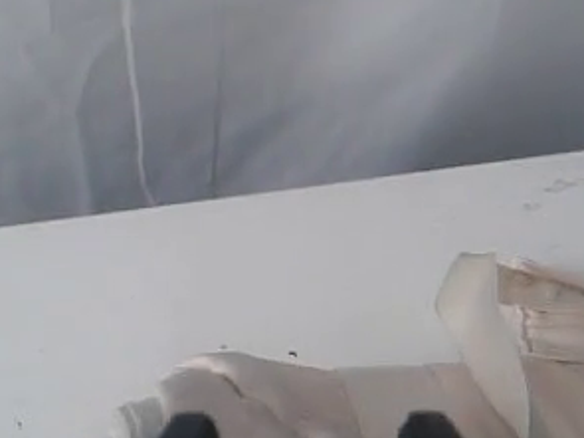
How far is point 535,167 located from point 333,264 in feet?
0.524

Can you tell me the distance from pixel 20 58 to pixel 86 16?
0.148 ft

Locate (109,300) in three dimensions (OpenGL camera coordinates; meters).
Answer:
(-0.095, -0.042, -0.506)

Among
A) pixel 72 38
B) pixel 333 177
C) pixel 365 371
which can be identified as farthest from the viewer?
pixel 333 177

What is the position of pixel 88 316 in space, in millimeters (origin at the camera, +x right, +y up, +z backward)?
(-104, -50, -497)

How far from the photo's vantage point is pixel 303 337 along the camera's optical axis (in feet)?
1.616

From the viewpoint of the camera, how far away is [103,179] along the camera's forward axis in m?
0.629

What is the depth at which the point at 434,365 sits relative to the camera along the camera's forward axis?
1.562 ft

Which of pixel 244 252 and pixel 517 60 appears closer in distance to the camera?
pixel 244 252

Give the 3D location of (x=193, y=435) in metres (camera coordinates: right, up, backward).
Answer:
(-0.011, -0.024, -0.110)

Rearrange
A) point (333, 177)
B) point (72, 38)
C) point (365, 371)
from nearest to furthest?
point (365, 371) → point (72, 38) → point (333, 177)

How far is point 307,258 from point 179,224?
0.077 meters

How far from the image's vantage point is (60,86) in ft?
1.887

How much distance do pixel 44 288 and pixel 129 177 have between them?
0.458 ft

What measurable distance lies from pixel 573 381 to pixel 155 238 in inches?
9.26

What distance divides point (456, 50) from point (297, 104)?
10.6 cm

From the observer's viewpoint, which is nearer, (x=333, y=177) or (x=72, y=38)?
(x=72, y=38)

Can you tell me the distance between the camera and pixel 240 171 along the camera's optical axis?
25.81 inches

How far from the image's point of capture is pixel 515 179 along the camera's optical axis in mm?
598

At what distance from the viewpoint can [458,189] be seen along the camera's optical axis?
0.589m

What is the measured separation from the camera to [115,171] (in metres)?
0.627

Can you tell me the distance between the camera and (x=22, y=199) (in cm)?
62.3

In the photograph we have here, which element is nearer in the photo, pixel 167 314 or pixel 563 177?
pixel 167 314
